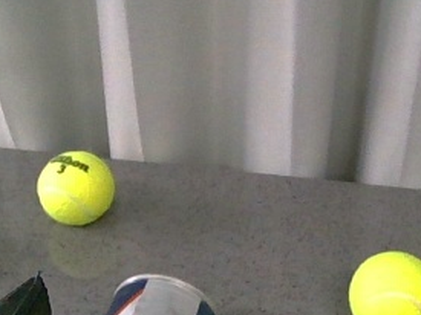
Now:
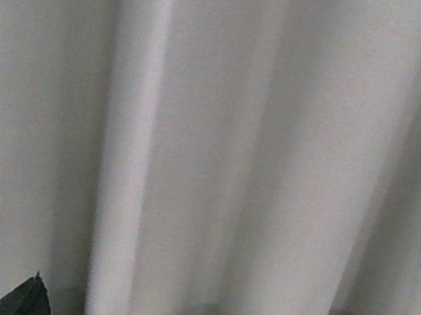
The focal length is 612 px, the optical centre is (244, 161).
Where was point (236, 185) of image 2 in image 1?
out of view
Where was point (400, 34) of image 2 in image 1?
out of view
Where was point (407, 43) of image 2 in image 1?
out of view
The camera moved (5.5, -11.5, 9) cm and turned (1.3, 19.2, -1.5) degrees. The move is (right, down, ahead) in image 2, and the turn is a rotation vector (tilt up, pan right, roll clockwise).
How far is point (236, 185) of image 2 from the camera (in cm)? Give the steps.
In image 1: out of view, so can't triangulate
Depth by eye ≈ 57.1 cm
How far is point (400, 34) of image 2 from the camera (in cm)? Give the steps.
In image 1: out of view, so can't triangulate
Depth by eye ≈ 48.3 cm
